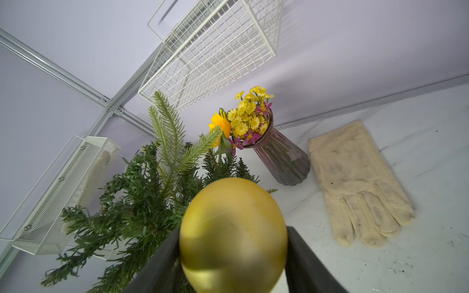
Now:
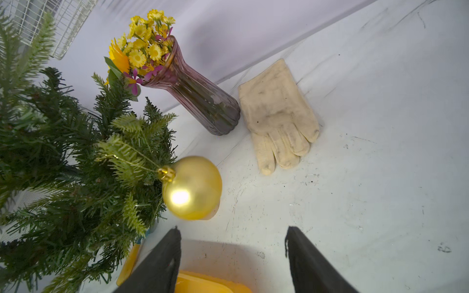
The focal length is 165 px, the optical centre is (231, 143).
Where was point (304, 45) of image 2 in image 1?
[388, 110]
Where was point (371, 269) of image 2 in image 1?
out of view
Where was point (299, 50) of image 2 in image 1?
[382, 115]
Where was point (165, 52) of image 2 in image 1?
[262, 122]
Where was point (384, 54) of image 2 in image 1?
out of view
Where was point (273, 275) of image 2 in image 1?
out of view
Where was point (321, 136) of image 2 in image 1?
[415, 221]
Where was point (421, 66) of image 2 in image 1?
out of view
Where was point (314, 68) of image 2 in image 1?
[402, 140]
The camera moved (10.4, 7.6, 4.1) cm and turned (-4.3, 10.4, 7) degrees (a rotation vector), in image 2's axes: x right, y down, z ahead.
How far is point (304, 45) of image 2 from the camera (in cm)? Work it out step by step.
Match in image 1: (388, 110)
Lens distortion: small, but non-square pixels can throw off triangulation
Depth ≈ 39.1 cm
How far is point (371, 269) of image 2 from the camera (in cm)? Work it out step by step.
Match in image 1: out of view, so can't triangulate
Depth ≈ 20.8 cm
